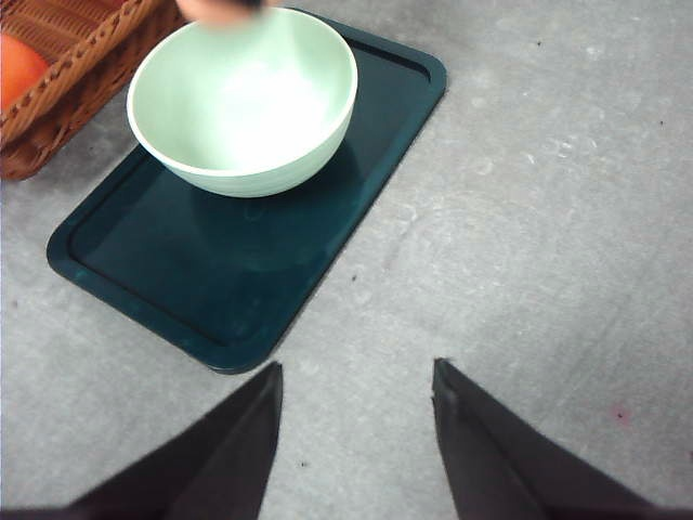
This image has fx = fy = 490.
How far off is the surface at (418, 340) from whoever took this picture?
276 mm

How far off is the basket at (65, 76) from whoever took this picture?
302 mm

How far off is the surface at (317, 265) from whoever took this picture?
294 mm

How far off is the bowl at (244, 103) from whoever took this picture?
336 mm

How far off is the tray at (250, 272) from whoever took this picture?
297 mm

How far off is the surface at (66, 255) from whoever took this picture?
305 mm

